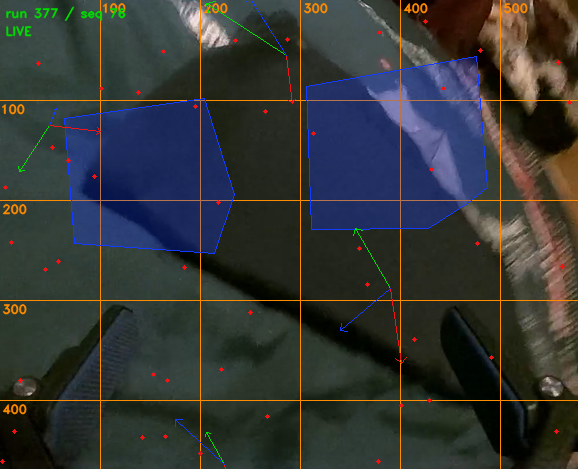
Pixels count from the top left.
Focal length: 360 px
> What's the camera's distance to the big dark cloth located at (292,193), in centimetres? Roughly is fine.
19 centimeters
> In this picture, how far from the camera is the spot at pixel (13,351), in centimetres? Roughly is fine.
8 centimeters
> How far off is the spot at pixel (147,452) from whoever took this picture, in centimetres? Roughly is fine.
10 centimeters
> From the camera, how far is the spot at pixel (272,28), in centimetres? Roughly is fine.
26 centimeters
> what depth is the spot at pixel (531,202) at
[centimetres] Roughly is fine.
83 centimeters
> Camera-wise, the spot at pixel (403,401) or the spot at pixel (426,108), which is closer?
The spot at pixel (403,401)
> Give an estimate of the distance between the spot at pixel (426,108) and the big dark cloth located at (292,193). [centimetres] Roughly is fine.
47 centimeters
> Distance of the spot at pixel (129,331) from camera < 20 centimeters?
Yes
